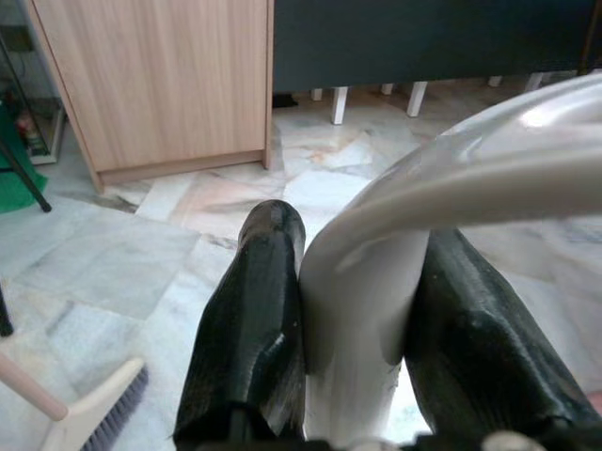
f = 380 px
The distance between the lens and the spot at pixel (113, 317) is 875 millimeters.
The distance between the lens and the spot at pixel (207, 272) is 997 millimeters.
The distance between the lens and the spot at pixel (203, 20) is 982 millimeters.
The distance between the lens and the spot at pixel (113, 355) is 811 millimeters.
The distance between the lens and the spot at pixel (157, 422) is 718 millimeters.
